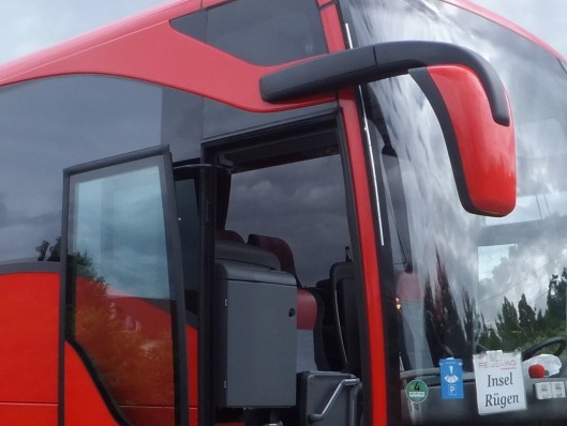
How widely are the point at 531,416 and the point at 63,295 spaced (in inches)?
96.5

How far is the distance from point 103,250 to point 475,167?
2217mm

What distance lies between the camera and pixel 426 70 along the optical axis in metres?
4.49

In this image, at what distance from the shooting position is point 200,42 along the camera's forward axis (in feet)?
18.3

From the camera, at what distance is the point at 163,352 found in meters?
5.31

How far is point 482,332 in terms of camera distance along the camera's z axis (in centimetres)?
496

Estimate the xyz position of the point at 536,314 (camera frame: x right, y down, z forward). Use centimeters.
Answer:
(114, 47, 523)

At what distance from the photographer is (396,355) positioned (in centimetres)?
471

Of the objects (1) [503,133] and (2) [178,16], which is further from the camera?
(2) [178,16]

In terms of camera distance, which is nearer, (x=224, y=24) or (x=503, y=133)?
(x=503, y=133)

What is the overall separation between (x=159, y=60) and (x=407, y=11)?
127 cm

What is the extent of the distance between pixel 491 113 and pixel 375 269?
0.83 meters

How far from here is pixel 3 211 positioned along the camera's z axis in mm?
6406

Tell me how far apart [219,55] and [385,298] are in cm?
152

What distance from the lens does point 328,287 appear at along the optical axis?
6.77 meters

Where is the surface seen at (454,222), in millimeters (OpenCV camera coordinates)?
(743, 44, 5017)

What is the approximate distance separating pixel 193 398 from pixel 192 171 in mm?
1101

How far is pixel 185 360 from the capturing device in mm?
5204

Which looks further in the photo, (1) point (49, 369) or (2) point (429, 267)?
(1) point (49, 369)

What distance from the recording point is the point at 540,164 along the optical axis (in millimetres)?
5684

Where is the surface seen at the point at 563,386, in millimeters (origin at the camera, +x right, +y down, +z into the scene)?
(1257, 793, 5200)
